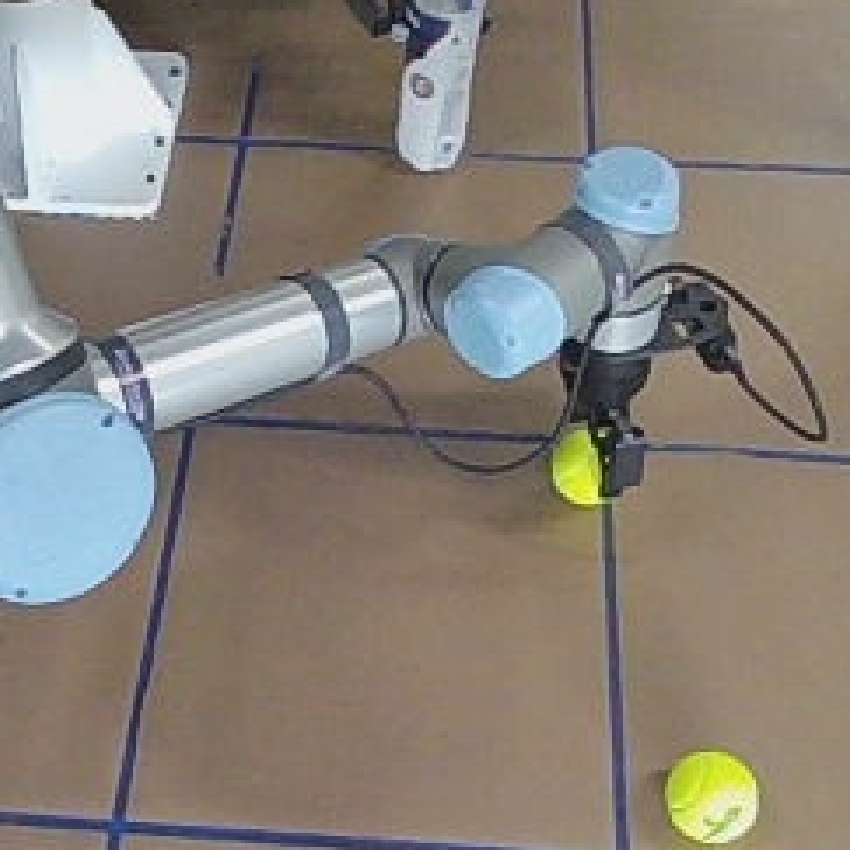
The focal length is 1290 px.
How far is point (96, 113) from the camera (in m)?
1.417
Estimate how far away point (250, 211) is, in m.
1.417
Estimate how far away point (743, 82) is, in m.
1.558
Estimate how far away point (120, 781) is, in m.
1.046
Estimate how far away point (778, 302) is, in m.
1.349
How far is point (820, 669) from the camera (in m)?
1.104
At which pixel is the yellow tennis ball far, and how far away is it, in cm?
(711, 799), 97.8 cm
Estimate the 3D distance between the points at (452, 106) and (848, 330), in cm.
47.2
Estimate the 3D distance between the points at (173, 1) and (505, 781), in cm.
108.2
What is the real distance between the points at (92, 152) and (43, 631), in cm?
58.5
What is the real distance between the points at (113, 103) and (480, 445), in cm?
57.1
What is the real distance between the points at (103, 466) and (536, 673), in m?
0.539
